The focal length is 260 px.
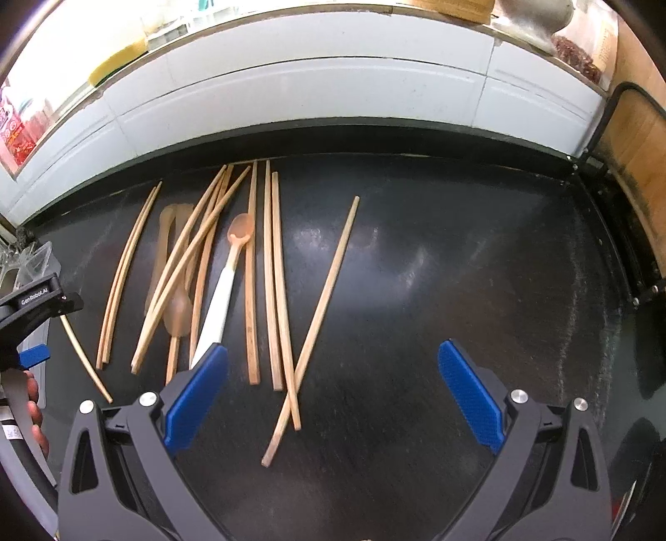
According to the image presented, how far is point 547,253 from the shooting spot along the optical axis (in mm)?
201

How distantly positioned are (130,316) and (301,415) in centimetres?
19.2

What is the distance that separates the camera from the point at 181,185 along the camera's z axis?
272mm

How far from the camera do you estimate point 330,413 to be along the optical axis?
0.156 meters

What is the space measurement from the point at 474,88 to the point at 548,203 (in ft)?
0.556

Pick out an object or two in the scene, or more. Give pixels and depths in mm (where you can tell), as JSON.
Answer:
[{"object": "dark metal rack", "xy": [610, 236]}, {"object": "white-handled spoon", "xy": [223, 296], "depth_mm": 191}, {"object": "white tiled wall", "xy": [333, 88], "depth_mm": 214}]

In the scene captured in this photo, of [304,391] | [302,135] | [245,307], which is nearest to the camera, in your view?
[304,391]

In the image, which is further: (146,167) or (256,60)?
(146,167)

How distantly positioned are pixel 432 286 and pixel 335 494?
17.4 centimetres

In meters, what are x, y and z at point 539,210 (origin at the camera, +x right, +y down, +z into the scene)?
(0.248, -0.075, 0.227)

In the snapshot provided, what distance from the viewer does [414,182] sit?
0.246 metres

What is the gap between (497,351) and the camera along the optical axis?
0.543 ft

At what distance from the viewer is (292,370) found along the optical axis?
16.4 centimetres

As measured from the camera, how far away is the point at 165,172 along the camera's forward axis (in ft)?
0.915

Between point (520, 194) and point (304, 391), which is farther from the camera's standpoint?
point (520, 194)

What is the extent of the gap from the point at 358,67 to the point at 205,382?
0.276 meters

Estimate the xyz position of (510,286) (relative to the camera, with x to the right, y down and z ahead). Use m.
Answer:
(0.159, 0.012, 0.188)

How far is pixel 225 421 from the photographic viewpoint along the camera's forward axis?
154 millimetres
